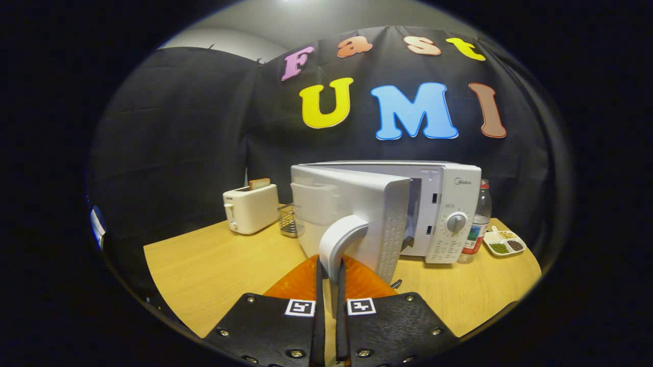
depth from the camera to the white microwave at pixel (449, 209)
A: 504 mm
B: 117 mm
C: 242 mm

C

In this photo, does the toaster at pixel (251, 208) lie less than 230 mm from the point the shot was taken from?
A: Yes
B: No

B

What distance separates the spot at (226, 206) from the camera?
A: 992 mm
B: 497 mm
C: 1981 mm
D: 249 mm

B

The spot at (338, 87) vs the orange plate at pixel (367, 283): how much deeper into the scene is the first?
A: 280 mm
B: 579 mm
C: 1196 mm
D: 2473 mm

B

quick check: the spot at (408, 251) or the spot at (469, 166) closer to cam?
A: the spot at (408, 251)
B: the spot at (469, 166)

B

